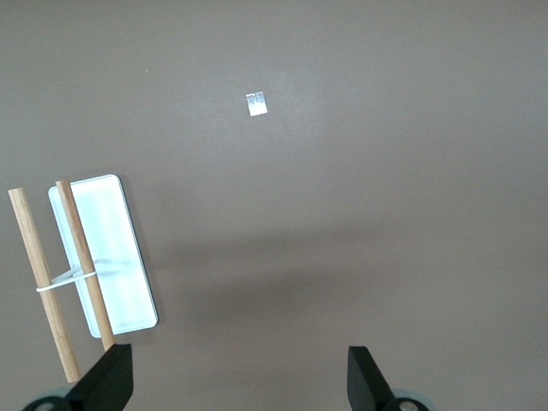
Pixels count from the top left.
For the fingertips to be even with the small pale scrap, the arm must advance 37.2 cm.
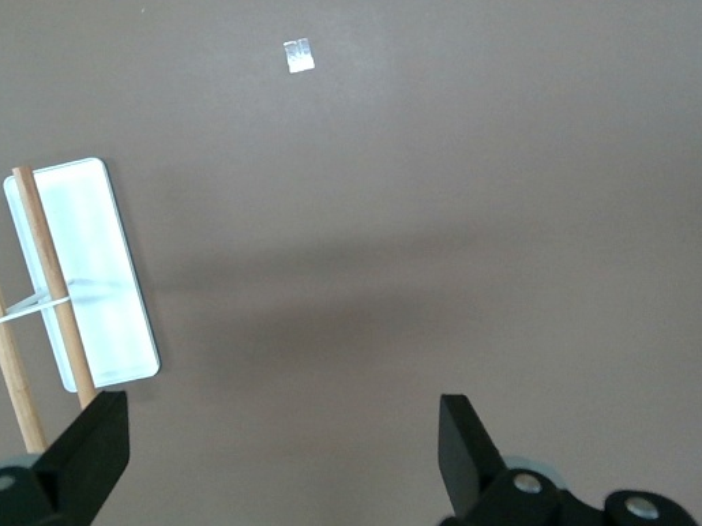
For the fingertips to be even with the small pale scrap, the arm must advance 37.8 cm.
